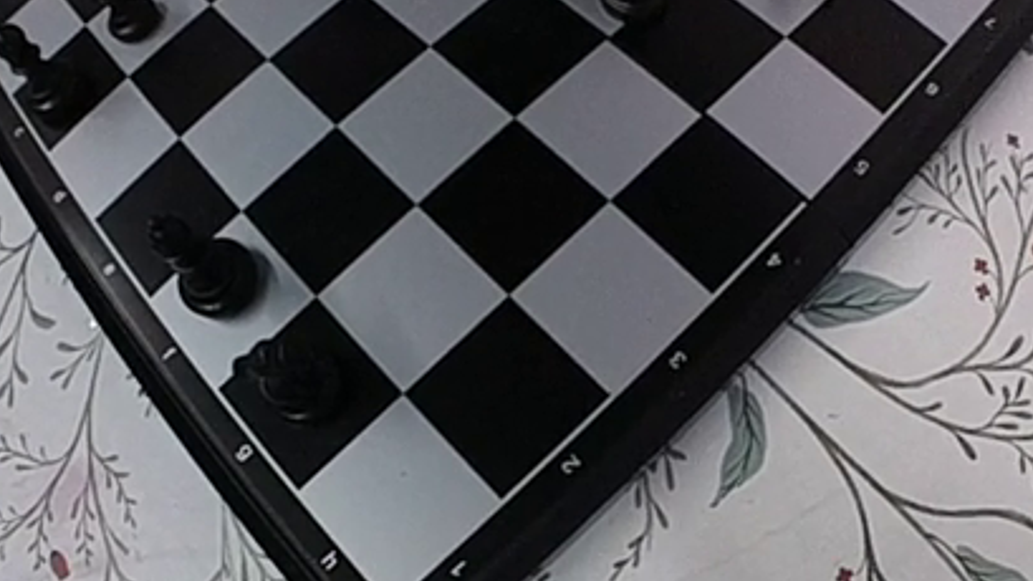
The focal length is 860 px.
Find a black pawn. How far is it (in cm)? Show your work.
Location: (215, 269)
Edges: (184, 300), (211, 238)
Size in the image = √((211 − 184)² + (300 − 238)²) = 68 px
True size ≈ 1.6 cm
Distance = focal length × true size ÷ size in the image = 860 × 1.6 ÷ 68 = 20.2 cm
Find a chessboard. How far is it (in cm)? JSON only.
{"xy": [428, 226], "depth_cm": 19.7}
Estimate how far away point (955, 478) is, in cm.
17.8
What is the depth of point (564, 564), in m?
0.186
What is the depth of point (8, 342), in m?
0.225
